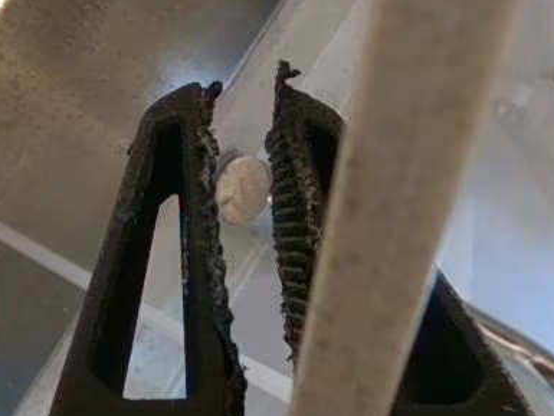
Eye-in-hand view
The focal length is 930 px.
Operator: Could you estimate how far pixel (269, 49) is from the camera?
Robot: 699 mm
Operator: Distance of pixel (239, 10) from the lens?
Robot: 703 mm
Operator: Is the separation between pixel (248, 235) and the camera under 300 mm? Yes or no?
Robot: no
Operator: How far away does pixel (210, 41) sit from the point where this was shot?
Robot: 698 mm
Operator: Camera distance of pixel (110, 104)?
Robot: 691 mm
